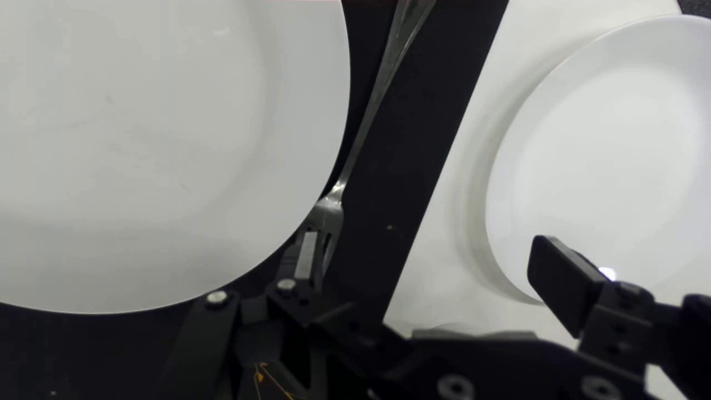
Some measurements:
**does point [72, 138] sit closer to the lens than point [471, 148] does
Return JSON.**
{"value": true}

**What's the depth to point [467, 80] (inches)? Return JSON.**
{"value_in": 8.6}

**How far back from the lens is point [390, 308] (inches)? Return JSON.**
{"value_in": 10.6}

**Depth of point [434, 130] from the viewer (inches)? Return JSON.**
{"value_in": 8.9}

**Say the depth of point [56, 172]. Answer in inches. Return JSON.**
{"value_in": 7.7}

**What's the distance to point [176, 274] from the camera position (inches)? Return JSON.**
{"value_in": 8.5}

